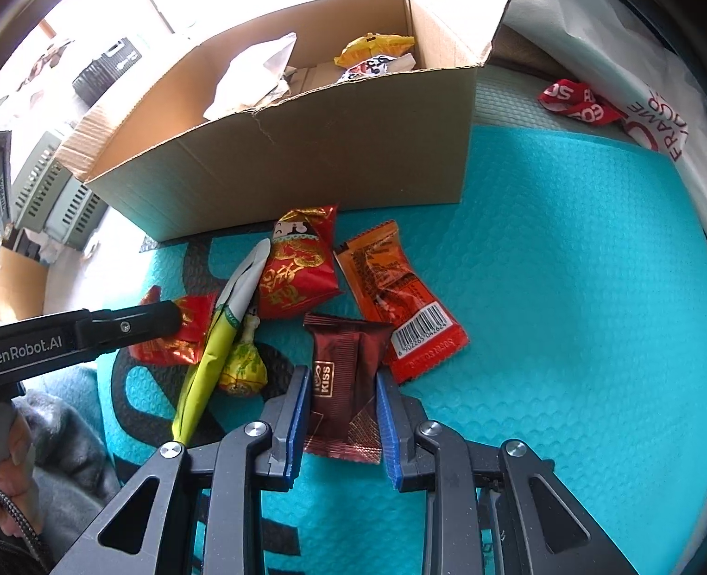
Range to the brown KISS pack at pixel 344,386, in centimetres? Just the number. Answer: 11.2
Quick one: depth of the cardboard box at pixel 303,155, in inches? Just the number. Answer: 4.6
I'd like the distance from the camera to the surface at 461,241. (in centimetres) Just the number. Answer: 14.4
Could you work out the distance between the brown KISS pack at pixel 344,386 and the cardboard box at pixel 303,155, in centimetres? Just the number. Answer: 10.2
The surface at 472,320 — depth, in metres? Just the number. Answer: 0.128
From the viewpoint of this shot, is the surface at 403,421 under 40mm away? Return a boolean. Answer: False
